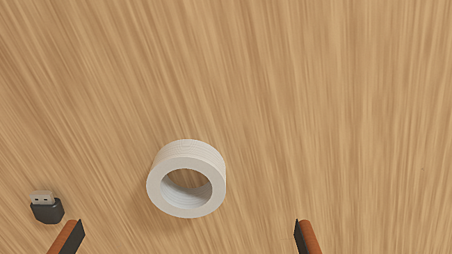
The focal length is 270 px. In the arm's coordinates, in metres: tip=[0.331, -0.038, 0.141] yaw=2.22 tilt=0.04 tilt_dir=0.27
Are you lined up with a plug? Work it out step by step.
Plug: pixel (46, 207)
Where the gripper would land: (198, 157)
Error right in the image ≈ -0.104 m
Error up in the image ≈ -0.036 m
Image right, in the arm's axes = (cos(yaw), sin(yaw)) = (cos(2.22), sin(2.22)) = (-0.605, 0.797)
Image up, in the arm's axes = (-sin(yaw), cos(yaw)) = (-0.797, -0.605)
Move = error right × image right + error up × image up = -0.104 × (-0.605, 0.797) + (-0.036) × (-0.797, -0.605) = (0.092, -0.061) m
Goal = tip + move = (0.331, -0.038) + (0.092, -0.061) = (0.423, -0.099) m
Length of the move = √(0.092² + (-0.061)²) = 0.110 m
Lined up (within 0.02 m)? 0.110 ≥ 0.02, so no
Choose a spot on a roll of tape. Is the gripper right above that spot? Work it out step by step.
Roll of tape: pixel (181, 195)
Where the gripper would land: (198, 157)
Error right in the image ≈ -0.012 m
Error up in the image ≈ -0.026 m
Image right, in the arm's axes = (cos(yaw), sin(yaw)) = (cos(2.22), sin(2.22)) = (-0.605, 0.797)
Image up, in the arm's axes = (-sin(yaw), cos(yaw)) = (-0.797, -0.605)
Move = error right × image right + error up × image up = -0.012 × (-0.605, 0.797) + (-0.026) × (-0.797, -0.605) = (0.028, 0.006) m
Goal = tip + move = (0.331, -0.038) + (0.028, 0.006) = (0.359, -0.032) m
Length of the move = √(0.028² + 0.006²) = 0.029 m
Lined up (within 0.02 m)? 0.029 ≥ 0.02, so no
